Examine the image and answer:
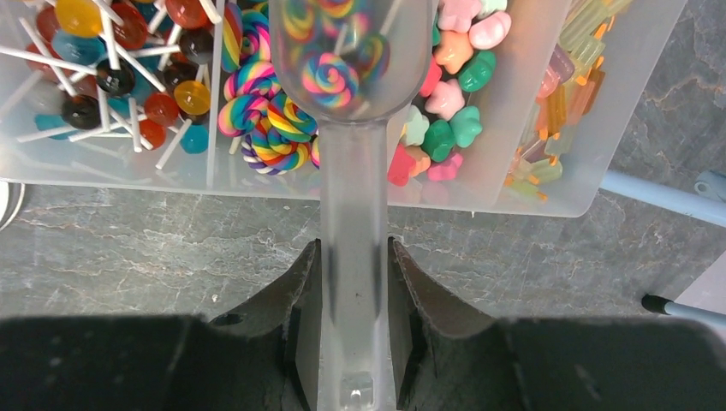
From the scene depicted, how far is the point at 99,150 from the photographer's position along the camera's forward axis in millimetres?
153

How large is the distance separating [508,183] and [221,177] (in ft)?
0.572

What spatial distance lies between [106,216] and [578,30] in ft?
0.891

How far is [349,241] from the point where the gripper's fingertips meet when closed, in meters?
0.025

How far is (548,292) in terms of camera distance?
1.139ft

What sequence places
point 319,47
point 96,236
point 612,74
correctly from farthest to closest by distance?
point 612,74, point 96,236, point 319,47

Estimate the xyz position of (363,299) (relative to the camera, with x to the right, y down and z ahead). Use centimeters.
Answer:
(0.1, 3.2, 12.7)

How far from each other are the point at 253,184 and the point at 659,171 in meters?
0.355

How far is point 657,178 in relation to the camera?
33.1cm

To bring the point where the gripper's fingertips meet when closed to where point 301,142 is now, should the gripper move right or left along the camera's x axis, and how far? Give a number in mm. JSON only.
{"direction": "left", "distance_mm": 26}

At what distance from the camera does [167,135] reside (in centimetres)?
16.4

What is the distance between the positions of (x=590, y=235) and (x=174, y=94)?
1.128 feet

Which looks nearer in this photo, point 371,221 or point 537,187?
point 371,221

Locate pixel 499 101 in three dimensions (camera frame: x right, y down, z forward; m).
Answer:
(0.075, -0.057, 0.200)

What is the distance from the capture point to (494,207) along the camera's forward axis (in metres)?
0.208

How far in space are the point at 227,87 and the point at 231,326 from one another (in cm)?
11.5

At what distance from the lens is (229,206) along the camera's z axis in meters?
0.209

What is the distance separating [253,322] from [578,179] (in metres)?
0.227

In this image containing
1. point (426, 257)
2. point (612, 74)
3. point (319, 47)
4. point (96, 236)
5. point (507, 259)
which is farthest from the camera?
point (507, 259)

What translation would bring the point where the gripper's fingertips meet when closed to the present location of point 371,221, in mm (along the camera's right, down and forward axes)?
(5, -12, -25)

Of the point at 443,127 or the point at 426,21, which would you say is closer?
the point at 426,21

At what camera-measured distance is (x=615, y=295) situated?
1.287ft

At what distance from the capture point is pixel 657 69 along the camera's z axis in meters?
0.273

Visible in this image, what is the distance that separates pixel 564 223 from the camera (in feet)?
1.028

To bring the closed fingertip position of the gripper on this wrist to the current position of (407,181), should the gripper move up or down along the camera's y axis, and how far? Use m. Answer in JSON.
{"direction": "up", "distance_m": 0.030}

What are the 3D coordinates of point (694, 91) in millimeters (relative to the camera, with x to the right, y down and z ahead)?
(271, -94, 298)

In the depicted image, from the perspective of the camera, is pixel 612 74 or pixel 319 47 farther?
pixel 612 74
